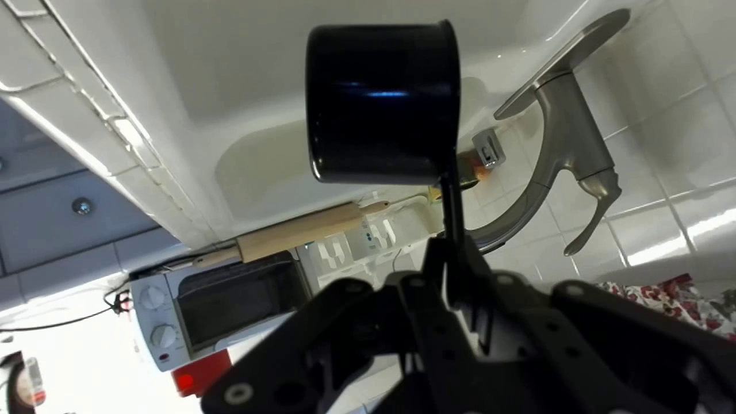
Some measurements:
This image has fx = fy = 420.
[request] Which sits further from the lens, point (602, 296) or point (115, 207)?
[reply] point (115, 207)
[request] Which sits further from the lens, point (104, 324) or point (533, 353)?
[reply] point (104, 324)
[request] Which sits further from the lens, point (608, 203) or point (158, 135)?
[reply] point (608, 203)
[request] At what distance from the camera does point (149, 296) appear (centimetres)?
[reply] 77.9
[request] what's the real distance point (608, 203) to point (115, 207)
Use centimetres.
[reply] 81.6
